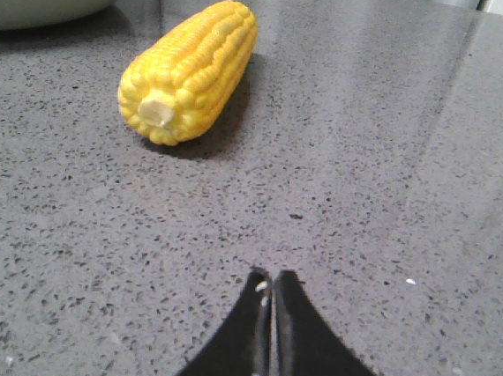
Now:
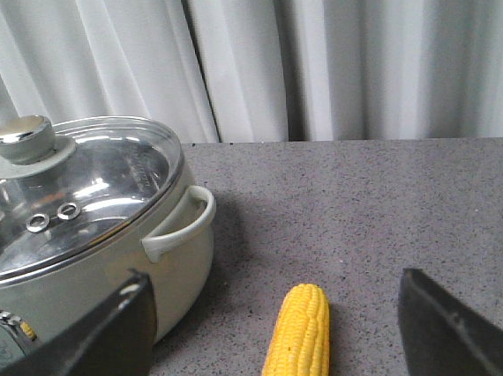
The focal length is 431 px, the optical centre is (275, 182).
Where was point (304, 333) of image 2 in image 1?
[227, 16]
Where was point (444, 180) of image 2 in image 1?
[393, 14]
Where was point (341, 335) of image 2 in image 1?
[264, 71]
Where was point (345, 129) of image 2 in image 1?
out of view
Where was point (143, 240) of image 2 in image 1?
out of view
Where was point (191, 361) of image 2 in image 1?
[77, 53]
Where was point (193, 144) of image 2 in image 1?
out of view
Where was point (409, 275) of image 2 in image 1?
on the gripper
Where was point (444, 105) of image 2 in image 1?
out of view
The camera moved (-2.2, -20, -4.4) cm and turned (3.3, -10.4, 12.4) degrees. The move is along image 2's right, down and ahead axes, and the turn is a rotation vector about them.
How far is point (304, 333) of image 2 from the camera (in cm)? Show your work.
Same point in image 1: (227, 16)
Lens distortion: small
Corrected for the turn = (227, 16) rotated by (-3.3, 10.4, -12.4) degrees = (274, 51)
Shift in y = 51 - 333 = -282 px
Pixels from centre = 51 - 182 = -131 px
Depth = (focal length × move down - pixels from centre × move ahead) / shift = (431 × (-20) - (-131) × (-4.4)) / (-282) = (-8620 - 576.4) / (-282) = -9196.4 / (-282) = 32.6 cm
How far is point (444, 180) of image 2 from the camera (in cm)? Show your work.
Same point in image 1: (393, 14)
Lens distortion: small
Corrected for the turn = (393, 14) rotated by (-3.3, 10.4, -12.4) degrees = (439, 2)
Shift in y = 2 - 180 = -178 px
Pixels from centre = 2 - 182 = -180 px
Depth = (focal length × move down - pixels from centre × move ahead) / shift = (431 × (-20) - (-180) × (-4.4)) / (-178) = (-8620 - 792) / (-178) = -9412 / (-178) = 52.9 cm
